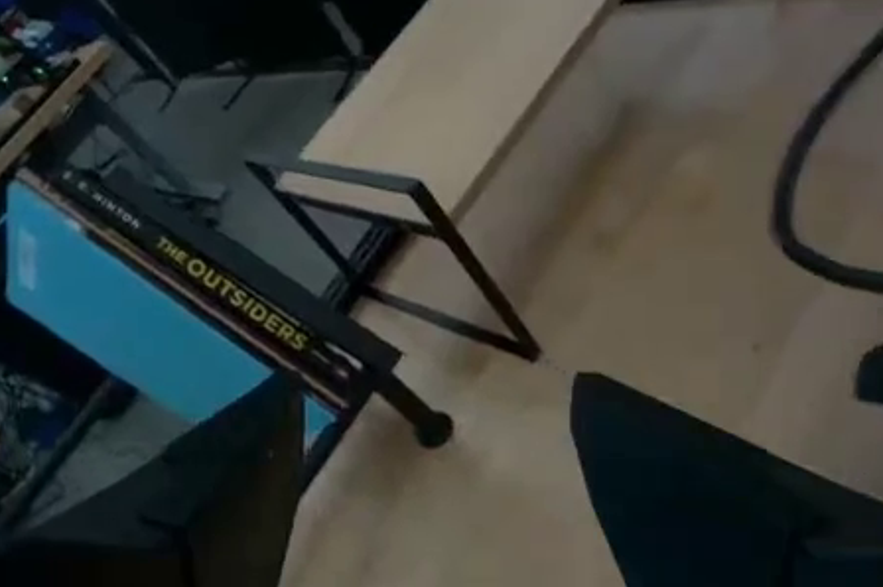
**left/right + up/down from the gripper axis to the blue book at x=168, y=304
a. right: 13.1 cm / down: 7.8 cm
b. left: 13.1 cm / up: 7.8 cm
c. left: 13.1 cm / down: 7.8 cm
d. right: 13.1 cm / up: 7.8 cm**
c.

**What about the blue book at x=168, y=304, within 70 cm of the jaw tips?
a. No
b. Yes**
b.

